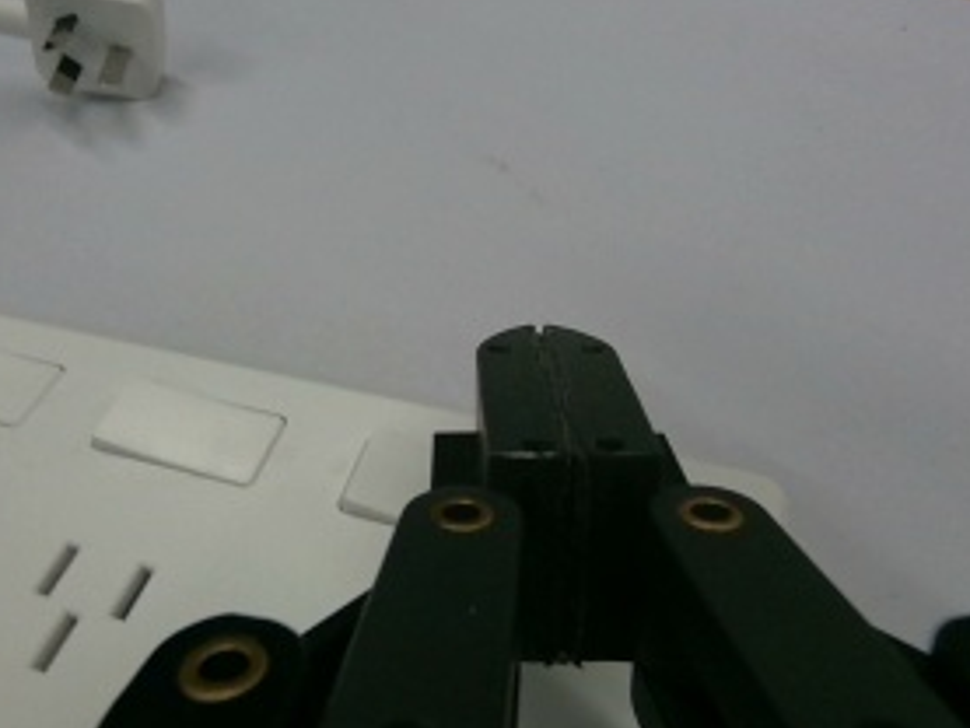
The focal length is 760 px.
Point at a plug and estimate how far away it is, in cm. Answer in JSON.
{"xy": [92, 1], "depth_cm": 21.8}
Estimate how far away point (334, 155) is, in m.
0.216
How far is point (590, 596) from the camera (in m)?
0.078
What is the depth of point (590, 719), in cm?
7.8
